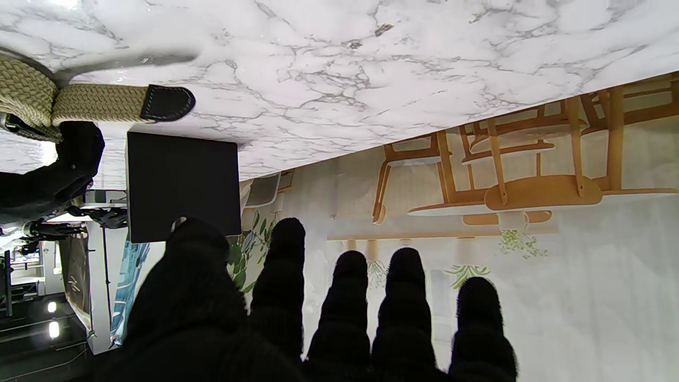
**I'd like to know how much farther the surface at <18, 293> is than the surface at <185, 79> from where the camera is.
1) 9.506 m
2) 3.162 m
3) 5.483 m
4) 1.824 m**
2

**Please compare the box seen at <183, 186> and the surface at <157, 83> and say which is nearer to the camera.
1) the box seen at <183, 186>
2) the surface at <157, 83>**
2

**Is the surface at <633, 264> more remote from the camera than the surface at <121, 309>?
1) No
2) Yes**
1

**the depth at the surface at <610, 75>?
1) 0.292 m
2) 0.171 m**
1

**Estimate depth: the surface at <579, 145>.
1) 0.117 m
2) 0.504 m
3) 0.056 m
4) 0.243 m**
2

